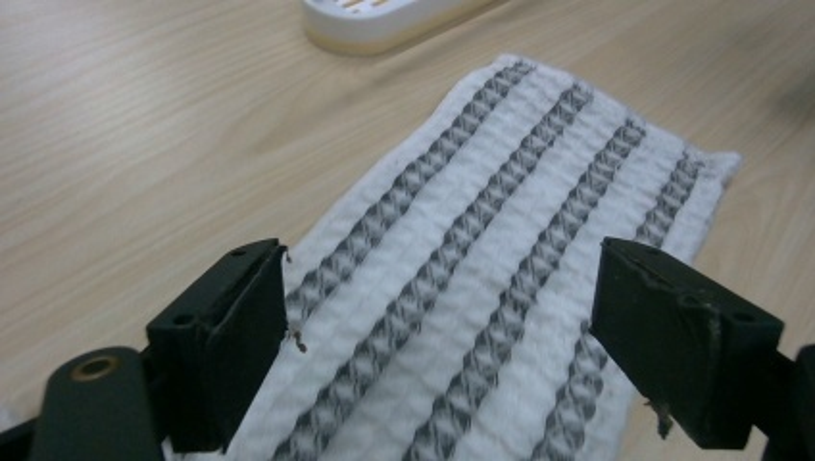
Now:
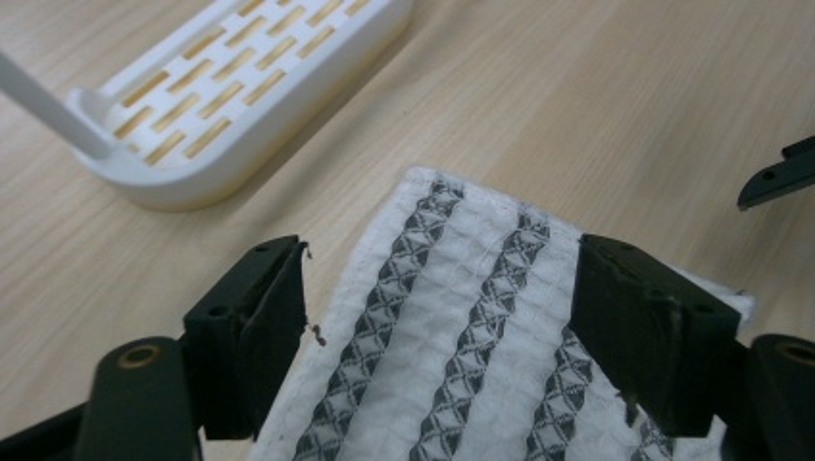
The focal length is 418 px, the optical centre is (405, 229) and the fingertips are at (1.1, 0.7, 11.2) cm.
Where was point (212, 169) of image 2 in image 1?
[384, 20]
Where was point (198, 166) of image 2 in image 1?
[376, 13]
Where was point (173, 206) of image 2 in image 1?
[344, 45]
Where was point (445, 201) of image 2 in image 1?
[520, 70]
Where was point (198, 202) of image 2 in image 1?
[362, 45]
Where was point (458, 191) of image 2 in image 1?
[532, 67]
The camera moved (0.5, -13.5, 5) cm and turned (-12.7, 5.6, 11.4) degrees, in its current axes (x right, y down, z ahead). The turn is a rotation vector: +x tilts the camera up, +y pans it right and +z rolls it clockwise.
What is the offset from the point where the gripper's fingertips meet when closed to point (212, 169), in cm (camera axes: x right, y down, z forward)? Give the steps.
In image 1: (384, 20)
Lens distortion: small
With the camera's turn undone = (384, 20) rotated by (12.7, -5.6, -11.4) degrees = (278, -102)
Shift in y = -102 - 169 = -271 px
Pixels from centre = -102 - 229 = -331 px
Depth = (focal length · move down - pixels from centre · move ahead) / shift = (418 · (-13.5) - (-331) · 5) / (-271) = (-5643 - (-1655)) / (-271) = -3988 / (-271) = 14.7 cm
Right of the camera = (x - centre x) · depth / focal length = (212 - 405) · 14.7 / 418 = -6.8 cm
Down from the camera = (y - centre y) · depth / focal length = (169 - 229) · 14.7 / 418 = -2.1 cm
Offset = (right, down, depth) - fingertips = (-6.8, -2.1, 14.7) - (1.1, 0.7, 11.2) = (-7.9, -2.8, 3.5) cm
If I closed now, would that point be between the fingertips? no
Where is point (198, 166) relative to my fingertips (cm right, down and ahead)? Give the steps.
In image 1: (376, 13)
Lens distortion: small
With the camera's turn undone = (376, 13) rotated by (12.7, -5.6, -11.4) degrees = (266, -110)
Shift in y = -110 - 166 = -276 px
Pixels from centre = -110 - 229 = -339 px
Depth = (focal length · move down - pixels from centre · move ahead) / shift = (418 · (-13.5) - (-339) · 5) / (-276) = (-5643 - (-1695)) / (-276) = -3948 / (-276) = 14.3 cm
Right of the camera = (x - centre x) · depth / focal length = (198 - 405) · 14.3 / 418 = -7.1 cm
Down from the camera = (y - centre y) · depth / focal length = (166 - 229) · 14.3 / 418 = -2.2 cm
Offset = (right, down, depth) - fingertips = (-7.1, -2.2, 14.3) - (1.1, 0.7, 11.2) = (-8.2, -2.9, 3.1) cm
If I closed now, would that point be between the fingertips? no
